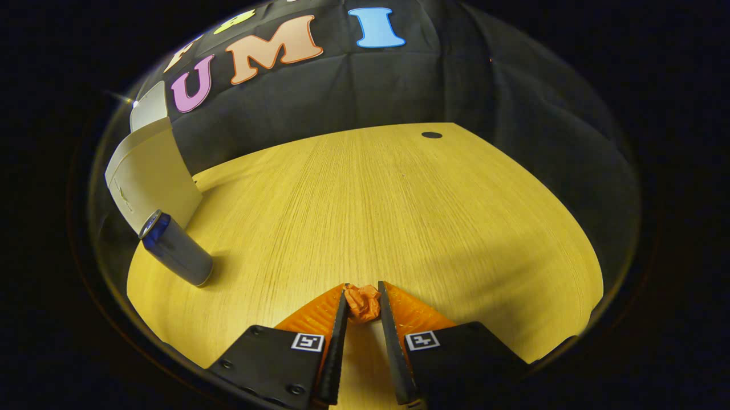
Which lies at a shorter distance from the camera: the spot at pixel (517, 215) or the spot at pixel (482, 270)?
the spot at pixel (482, 270)
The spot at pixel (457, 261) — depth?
16.0 centimetres
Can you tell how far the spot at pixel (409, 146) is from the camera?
36.2 centimetres
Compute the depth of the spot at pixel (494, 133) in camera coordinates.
54.6 centimetres
